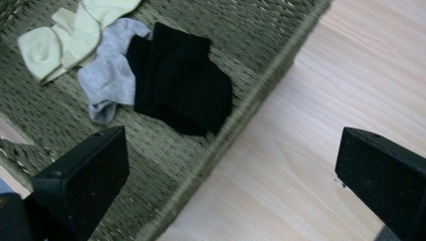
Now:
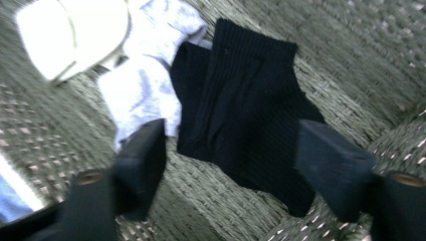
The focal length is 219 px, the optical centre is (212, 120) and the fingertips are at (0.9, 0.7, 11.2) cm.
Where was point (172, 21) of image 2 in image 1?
[130, 33]
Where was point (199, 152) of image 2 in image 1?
[149, 109]
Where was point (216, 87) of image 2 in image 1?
[156, 63]
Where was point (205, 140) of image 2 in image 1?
[152, 97]
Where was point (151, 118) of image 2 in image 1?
[115, 93]
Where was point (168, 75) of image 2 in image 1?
[126, 60]
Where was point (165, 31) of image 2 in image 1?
[125, 38]
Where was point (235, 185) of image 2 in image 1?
[180, 137]
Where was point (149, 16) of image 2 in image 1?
[114, 31]
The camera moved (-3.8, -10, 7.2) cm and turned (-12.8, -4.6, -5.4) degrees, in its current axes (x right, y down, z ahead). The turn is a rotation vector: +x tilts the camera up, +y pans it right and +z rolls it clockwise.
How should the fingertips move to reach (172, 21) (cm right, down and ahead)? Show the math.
Same point in image 1: (130, 33)
Lens distortion: small
Without the rotation = (130, 33) rotated by (12.8, 4.6, 5.4) degrees = (152, -35)
Shift in y = -35 - 21 = -56 px
Pixels from centre = -35 - 120 = -155 px
Depth = (focal length * move down - pixels from centre * move ahead) / shift = (219 * (-10) - (-155) * 7.2) / (-56) = (-2190 - (-1116)) / (-56) = -1074 / (-56) = 19.2 cm
Right of the camera = (x - centre x) * depth / focal length = (172 - 212) * 19.2 / 219 = -3.5 cm
Down from the camera = (y - centre y) * depth / focal length = (21 - 120) * 19.2 / 219 = -8.7 cm
From the fingertips = (right, down, depth) - fingertips = (-3.5, -8.7, 19.2) - (0.9, 0.7, 11.2) = (-4.4, -9.4, 8.0) cm
Between the fingers? no
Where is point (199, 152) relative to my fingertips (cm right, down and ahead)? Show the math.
Same point in image 1: (149, 109)
Lens distortion: small
Without the rotation = (149, 109) rotated by (12.8, 4.6, 5.4) degrees = (169, 54)
Shift in y = 54 - 152 = -98 px
Pixels from centre = 54 - 120 = -66 px
Depth = (focal length * move down - pixels from centre * move ahead) / shift = (219 * (-10) - (-66) * 7.2) / (-98) = (-2190 - (-475.2)) / (-98) = -1714.8 / (-98) = 17.5 cm
Right of the camera = (x - centre x) * depth / focal length = (199 - 212) * 17.5 / 219 = -1.0 cm
Down from the camera = (y - centre y) * depth / focal length = (152 - 120) * 17.5 / 219 = 2.6 cm
From the fingertips = (right, down, depth) - fingertips = (-1.0, 2.6, 17.5) - (0.9, 0.7, 11.2) = (-1.9, 1.9, 6.3) cm
Between the fingers? no
